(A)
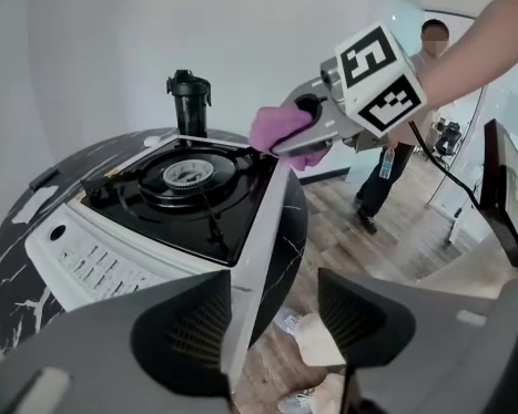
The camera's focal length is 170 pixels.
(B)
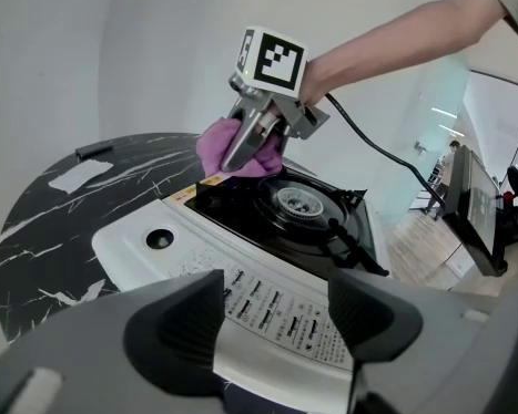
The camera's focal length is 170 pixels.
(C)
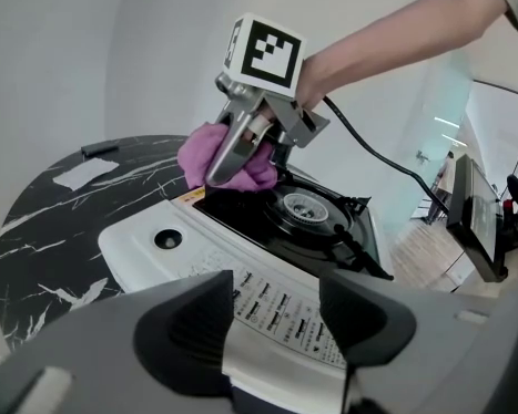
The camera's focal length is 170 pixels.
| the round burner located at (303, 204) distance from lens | 24.8 centimetres. |
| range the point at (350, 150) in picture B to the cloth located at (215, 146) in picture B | 122.5 centimetres. |
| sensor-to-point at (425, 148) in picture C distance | 118.4 centimetres. |
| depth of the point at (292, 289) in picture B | 11.9 centimetres. |
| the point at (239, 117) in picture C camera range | 16.2 centimetres. |
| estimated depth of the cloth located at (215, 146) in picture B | 21.7 centimetres. |
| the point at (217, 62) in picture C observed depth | 65.1 centimetres. |
